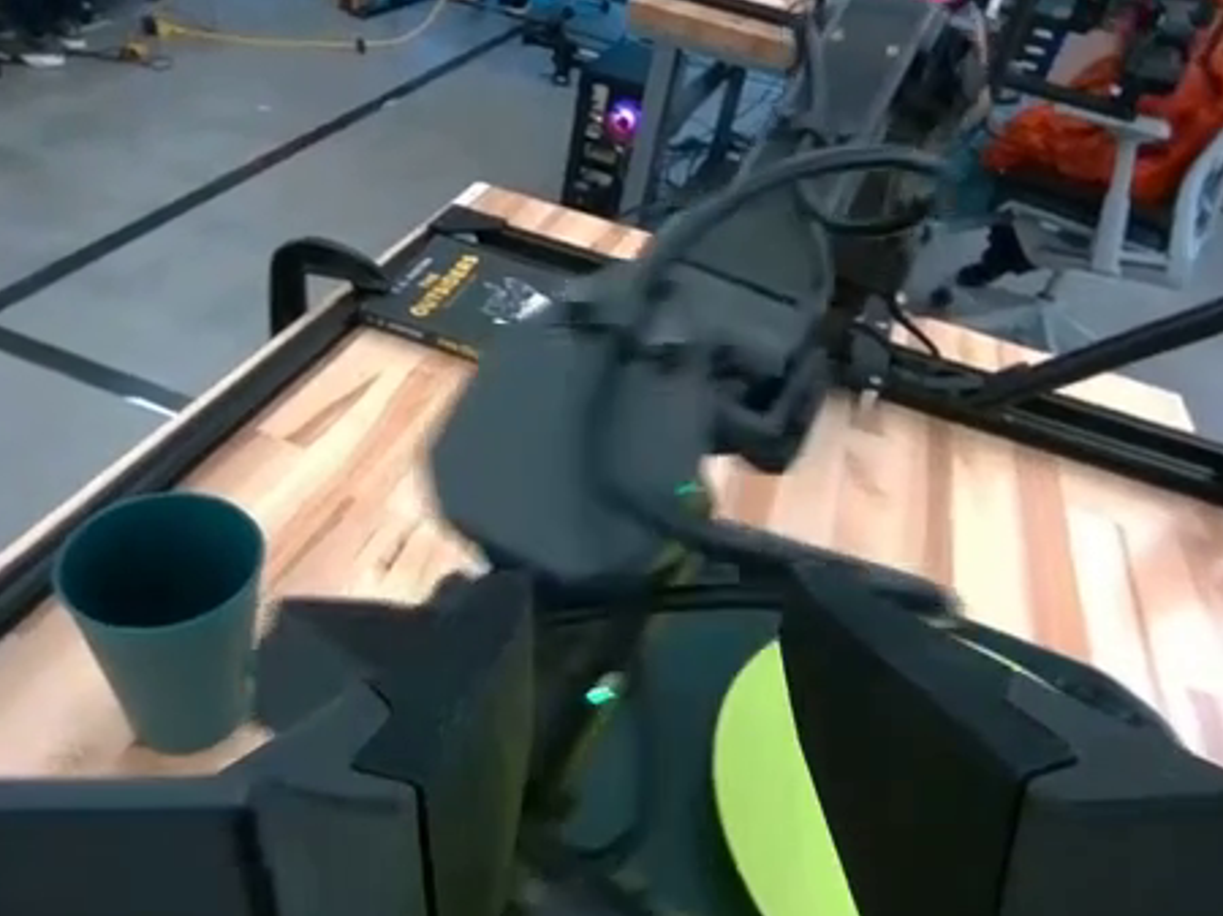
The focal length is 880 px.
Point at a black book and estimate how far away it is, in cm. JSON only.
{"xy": [471, 289], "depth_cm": 76.4}
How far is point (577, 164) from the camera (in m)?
2.84
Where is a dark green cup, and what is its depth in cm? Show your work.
Pixel: (158, 566)
Edges: (158, 496), (158, 748)
Size in pixels = 748 - 496 = 252 px
Actual size ≈ 11.8 cm
Depth = focal length · actual size / size in pixels = 880 · 11.8 / 252 = 41.2 cm
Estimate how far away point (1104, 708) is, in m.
0.50
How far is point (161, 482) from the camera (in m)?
0.54
